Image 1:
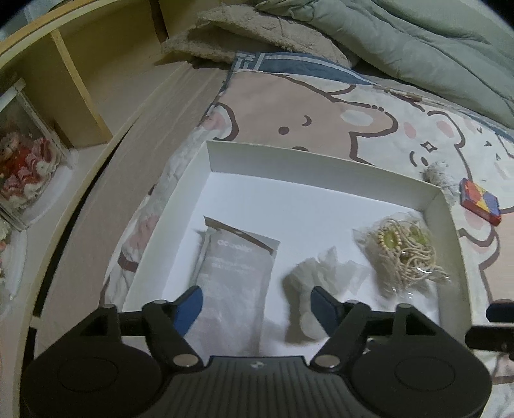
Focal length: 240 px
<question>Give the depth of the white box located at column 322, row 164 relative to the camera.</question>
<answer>About 27.0 cm</answer>
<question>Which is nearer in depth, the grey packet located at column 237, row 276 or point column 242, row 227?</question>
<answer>The grey packet located at column 237, row 276</answer>
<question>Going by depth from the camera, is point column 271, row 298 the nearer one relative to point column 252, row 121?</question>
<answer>Yes</answer>
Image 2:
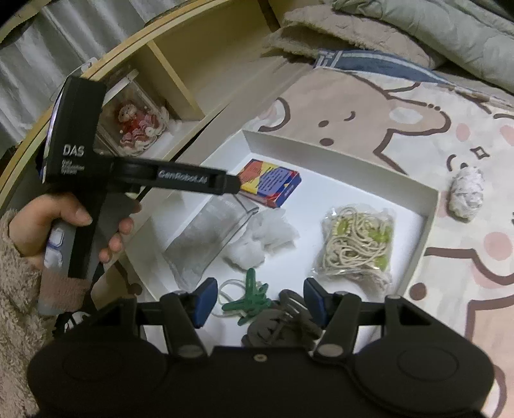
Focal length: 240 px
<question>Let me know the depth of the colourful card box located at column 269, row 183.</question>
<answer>About 33.1 cm</answer>
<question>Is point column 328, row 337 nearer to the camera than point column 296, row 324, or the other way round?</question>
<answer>Point column 328, row 337</answer>
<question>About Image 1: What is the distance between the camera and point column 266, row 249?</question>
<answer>About 23.4 cm</answer>
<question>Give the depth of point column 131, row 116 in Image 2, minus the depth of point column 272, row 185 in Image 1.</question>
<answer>23.3 cm</answer>
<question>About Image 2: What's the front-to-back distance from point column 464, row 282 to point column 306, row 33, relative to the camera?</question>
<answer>About 34.8 cm</answer>
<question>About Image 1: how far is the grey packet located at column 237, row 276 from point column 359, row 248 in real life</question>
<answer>About 14.1 cm</answer>
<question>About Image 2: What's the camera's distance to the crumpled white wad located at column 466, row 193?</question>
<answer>About 20.8 cm</answer>
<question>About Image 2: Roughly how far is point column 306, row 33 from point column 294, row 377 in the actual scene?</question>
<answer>About 77.6 cm</answer>
